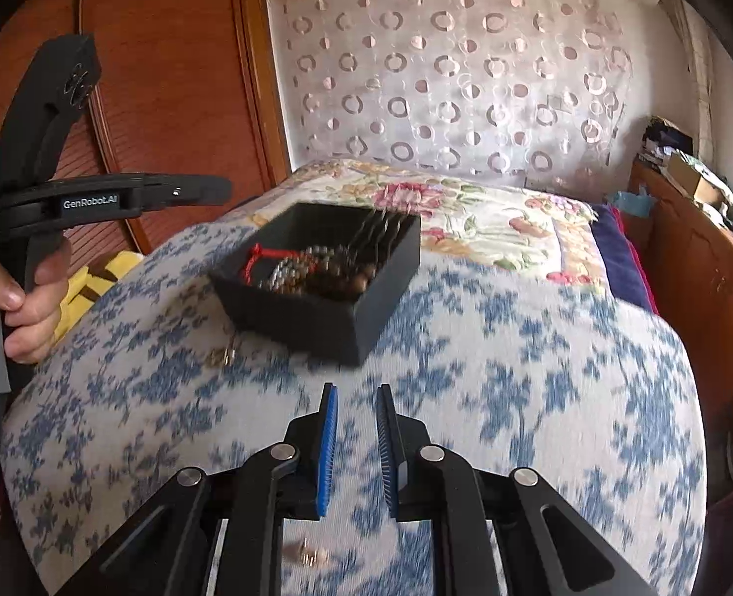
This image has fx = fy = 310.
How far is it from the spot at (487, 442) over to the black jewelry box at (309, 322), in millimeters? 129 millimeters
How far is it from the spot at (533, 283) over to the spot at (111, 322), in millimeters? 452 millimeters
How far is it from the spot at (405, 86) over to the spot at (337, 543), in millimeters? 2101 millimeters
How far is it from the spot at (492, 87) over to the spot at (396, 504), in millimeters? 2035 millimeters
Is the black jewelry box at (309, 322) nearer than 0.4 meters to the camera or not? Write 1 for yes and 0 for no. 1
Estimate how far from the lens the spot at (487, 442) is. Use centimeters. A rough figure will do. 15 centimeters
